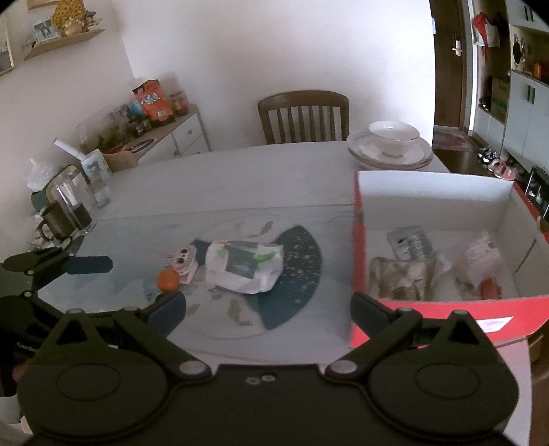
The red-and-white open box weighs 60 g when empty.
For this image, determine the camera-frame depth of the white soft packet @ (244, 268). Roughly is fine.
346 mm.
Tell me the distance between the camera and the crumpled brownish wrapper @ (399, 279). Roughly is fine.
275 mm.
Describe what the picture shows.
A black gripper is in front of a pale table holding a red-and-white open box of packets, a white packet, a small orange object and a stack of dishes, with a wooden chair behind.
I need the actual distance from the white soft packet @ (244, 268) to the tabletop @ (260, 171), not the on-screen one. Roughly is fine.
328 mm.
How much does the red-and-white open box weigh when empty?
60 g
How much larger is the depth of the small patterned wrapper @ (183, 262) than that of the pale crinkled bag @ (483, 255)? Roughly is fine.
126 mm.
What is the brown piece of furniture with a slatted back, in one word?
Chair
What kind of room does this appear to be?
It appears to be a kitchen or dining area in a home.
